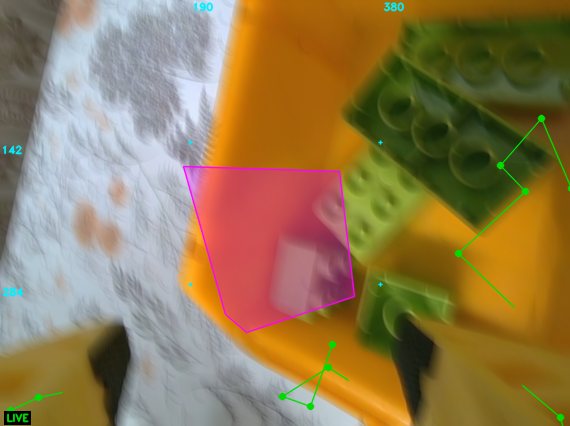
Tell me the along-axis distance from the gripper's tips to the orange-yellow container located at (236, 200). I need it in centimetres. Still 6.3 cm.
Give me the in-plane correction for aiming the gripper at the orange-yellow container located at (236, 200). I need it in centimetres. Translate 1.0 cm to the left and 0.5 cm up.
